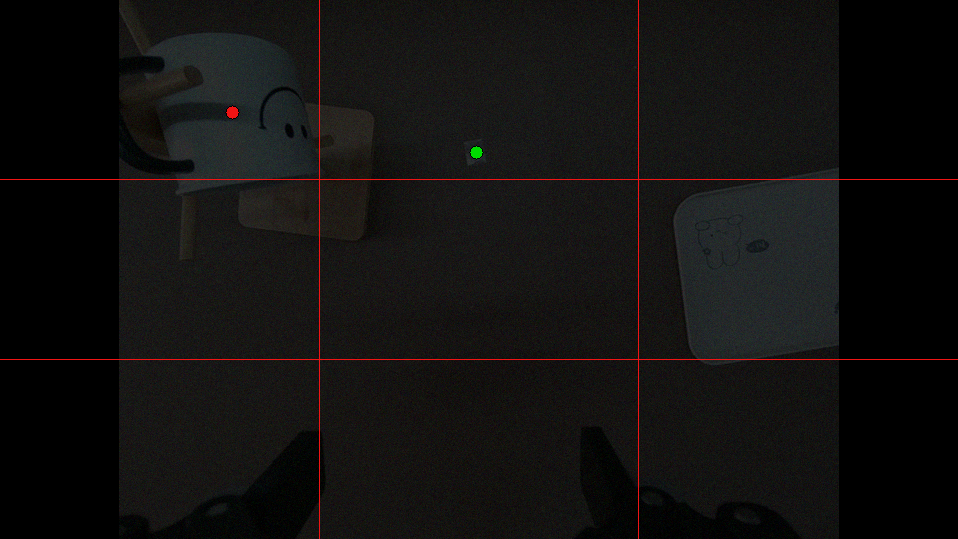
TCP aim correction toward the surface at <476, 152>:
0.2cm to the right; 17.9cm up
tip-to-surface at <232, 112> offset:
13.2cm to the left; 14.7cm up; 9.4cm forward
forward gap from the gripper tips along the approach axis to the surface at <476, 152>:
38.6cm
